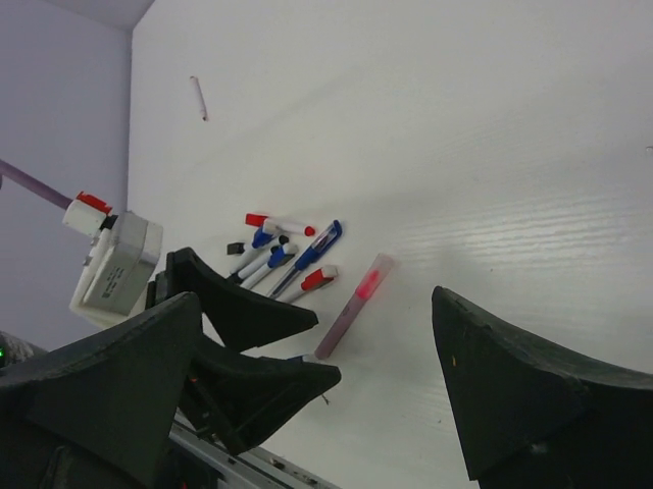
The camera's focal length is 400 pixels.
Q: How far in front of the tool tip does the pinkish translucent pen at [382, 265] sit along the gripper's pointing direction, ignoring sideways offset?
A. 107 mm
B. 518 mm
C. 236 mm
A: A
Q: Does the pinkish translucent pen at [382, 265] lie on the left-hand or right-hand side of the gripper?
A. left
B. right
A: B
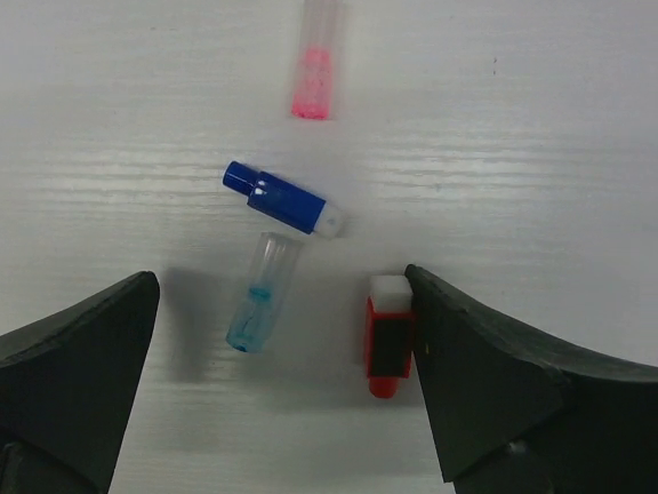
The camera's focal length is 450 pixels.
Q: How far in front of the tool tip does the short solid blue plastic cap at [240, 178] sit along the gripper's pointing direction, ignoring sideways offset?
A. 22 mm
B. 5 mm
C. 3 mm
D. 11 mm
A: A
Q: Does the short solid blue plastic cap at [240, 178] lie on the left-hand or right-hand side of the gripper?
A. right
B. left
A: B
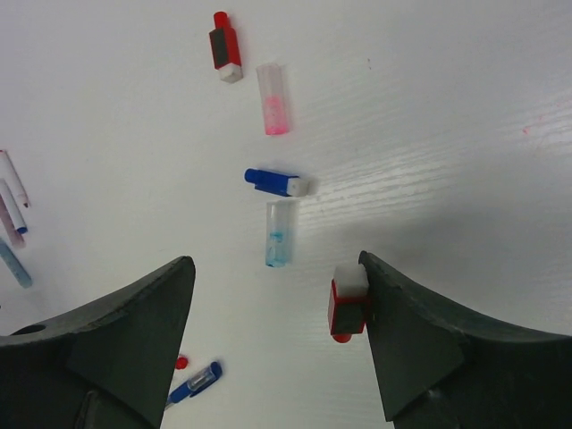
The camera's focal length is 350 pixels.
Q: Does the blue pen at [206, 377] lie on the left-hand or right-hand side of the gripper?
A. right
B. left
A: B
